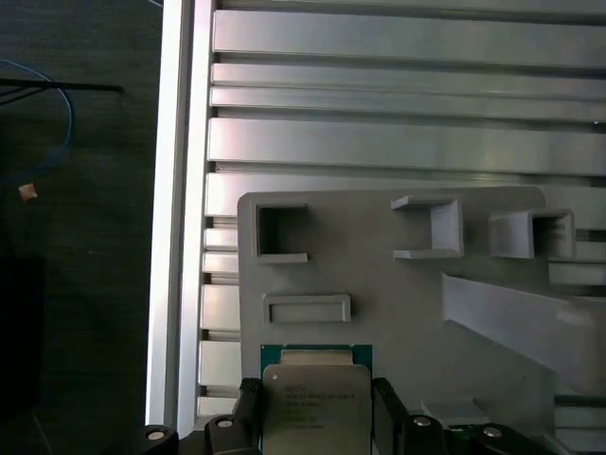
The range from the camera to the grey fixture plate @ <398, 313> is 26.0cm.
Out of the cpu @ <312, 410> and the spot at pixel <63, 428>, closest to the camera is the cpu @ <312, 410>.
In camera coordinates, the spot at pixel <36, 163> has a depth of 111.4cm.
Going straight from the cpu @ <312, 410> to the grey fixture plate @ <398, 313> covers 13.7cm.
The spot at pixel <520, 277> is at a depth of 26.2cm.
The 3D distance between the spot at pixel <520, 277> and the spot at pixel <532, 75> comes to 14.8cm.
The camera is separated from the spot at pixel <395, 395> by 13.2cm.
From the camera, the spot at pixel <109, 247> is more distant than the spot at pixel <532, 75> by 83.5cm.
